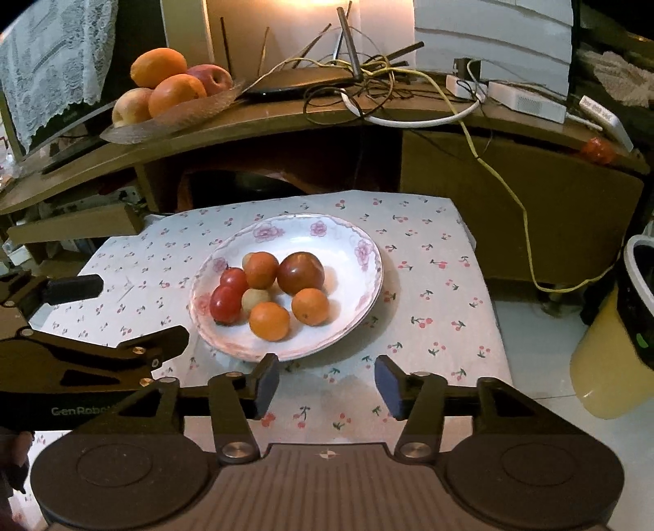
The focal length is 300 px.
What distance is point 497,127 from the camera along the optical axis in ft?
0.990

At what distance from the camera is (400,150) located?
1.162 feet

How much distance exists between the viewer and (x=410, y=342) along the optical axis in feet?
0.783

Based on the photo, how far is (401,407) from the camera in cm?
8.9

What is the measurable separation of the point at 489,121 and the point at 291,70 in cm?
37.1

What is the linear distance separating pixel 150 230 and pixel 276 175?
0.220m

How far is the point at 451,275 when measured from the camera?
282 mm

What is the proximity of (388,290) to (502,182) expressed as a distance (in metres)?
0.217

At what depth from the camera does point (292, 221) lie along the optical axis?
32.4cm

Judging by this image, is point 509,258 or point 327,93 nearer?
point 327,93

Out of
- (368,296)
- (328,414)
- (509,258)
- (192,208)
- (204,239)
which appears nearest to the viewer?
(328,414)

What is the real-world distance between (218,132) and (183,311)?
228mm

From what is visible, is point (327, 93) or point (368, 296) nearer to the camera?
point (368, 296)

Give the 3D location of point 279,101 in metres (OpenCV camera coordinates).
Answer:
(-0.074, -0.277, 0.387)

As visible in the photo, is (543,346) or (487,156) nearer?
(487,156)

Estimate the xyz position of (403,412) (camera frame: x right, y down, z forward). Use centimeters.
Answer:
(2.4, 4.0, 8.9)

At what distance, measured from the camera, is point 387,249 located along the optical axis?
0.318 m

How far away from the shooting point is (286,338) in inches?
9.77

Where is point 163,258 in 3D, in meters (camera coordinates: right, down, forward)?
(-0.222, -0.039, 0.362)

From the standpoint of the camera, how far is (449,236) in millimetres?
321

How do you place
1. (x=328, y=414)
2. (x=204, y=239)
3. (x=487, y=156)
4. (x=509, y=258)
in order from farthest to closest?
(x=509, y=258)
(x=204, y=239)
(x=487, y=156)
(x=328, y=414)

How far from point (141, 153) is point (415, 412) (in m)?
0.453

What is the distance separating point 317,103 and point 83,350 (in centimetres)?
37.2
